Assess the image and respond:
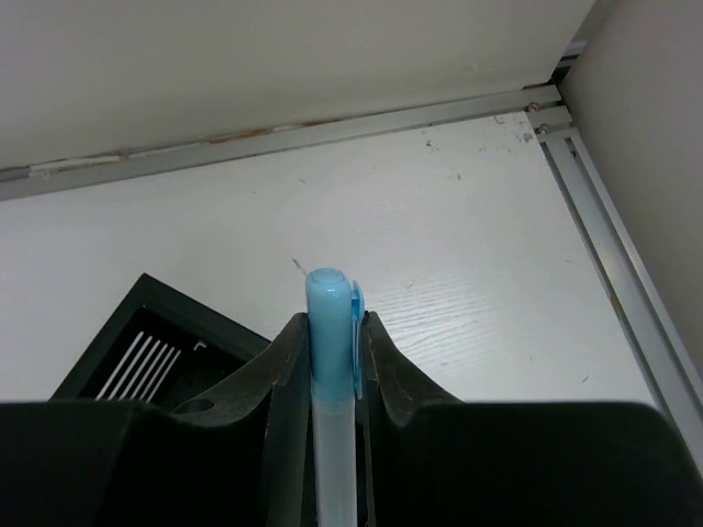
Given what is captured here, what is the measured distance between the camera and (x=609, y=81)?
0.419m

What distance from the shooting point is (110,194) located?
1.282 ft

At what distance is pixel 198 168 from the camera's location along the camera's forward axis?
406 mm

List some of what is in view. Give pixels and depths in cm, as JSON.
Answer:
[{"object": "blue-capped pen", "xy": [327, 329], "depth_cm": 12.6}]

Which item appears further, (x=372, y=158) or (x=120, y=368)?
(x=372, y=158)

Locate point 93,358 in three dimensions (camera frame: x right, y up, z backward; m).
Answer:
(-0.130, -0.046, -0.216)

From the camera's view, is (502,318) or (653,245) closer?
(502,318)

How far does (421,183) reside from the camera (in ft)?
1.348

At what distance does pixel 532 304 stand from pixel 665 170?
0.556 feet

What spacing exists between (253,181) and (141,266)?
0.123 meters

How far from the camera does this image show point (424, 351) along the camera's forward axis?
0.355 metres

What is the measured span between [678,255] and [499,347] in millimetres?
185

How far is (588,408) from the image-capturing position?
0.112ft

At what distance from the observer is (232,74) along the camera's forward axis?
0.365 m

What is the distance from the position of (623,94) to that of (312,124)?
0.984 ft

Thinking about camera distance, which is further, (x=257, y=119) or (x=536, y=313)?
(x=257, y=119)

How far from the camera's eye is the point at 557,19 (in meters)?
0.397

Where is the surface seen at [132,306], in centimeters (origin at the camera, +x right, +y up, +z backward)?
(-11.6, -2.1, -22.5)
